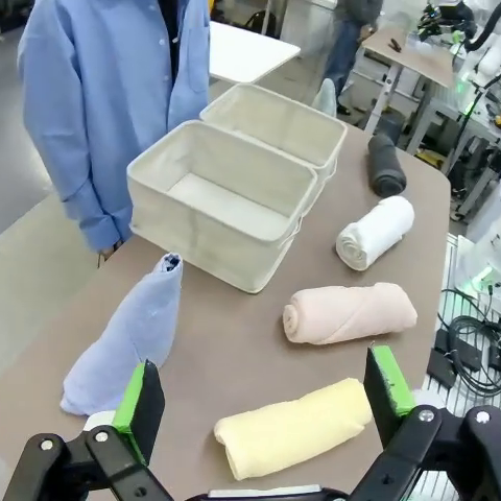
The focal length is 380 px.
I need the width of the pale pink towel. (in centimeters) Answer in JSON.
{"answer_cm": 8.4}
depth from camera for the yellow roll
(in centimeters) Answer in JSON.
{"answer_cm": 43.5}
Let me check the distance from the pale pink towel at [325, 315] to the yellow roll at [273, 437]. (in centimeters) Answer in JSON.
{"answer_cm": 20.6}
